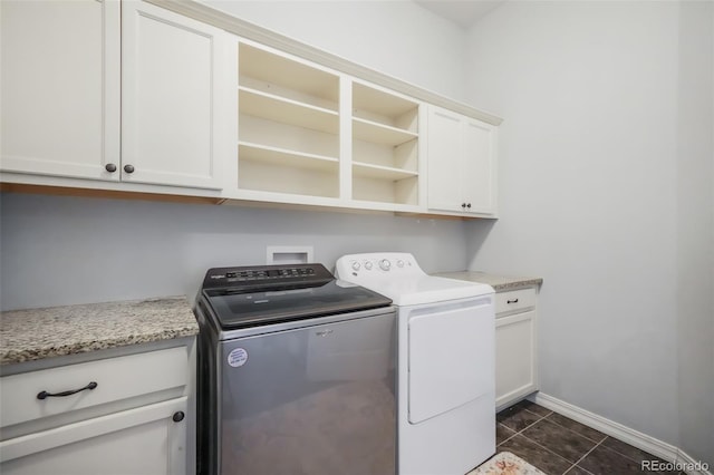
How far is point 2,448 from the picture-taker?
77 cm

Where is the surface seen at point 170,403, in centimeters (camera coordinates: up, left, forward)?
(-55, 63, 98)

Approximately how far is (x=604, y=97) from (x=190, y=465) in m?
2.84

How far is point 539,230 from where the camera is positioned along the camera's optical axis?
217 centimetres

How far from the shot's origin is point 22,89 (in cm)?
99

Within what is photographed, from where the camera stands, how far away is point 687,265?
5.00 ft

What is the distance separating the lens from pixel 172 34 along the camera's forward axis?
1.22m

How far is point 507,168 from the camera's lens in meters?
2.37

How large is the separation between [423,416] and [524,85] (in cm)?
242

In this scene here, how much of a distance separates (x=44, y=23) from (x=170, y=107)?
42 centimetres

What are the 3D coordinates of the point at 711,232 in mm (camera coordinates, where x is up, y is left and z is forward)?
(24, -1724, 1430)

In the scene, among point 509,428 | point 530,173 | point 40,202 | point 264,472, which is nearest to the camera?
point 264,472

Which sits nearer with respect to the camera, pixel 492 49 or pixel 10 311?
pixel 10 311

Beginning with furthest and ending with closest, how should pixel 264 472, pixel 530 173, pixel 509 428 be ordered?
pixel 530 173
pixel 509 428
pixel 264 472

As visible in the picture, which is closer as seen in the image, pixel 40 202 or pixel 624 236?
pixel 40 202

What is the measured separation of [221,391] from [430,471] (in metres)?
1.09

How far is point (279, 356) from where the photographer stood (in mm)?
1021

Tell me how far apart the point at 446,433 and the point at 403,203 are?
1.41m

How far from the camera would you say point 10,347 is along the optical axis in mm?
791

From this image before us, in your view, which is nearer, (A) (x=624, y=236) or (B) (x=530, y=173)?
(A) (x=624, y=236)

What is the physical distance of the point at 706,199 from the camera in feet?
4.75

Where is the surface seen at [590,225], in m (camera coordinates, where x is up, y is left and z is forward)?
(0.08, -1.51, 1.90)

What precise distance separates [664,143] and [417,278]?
1.54m
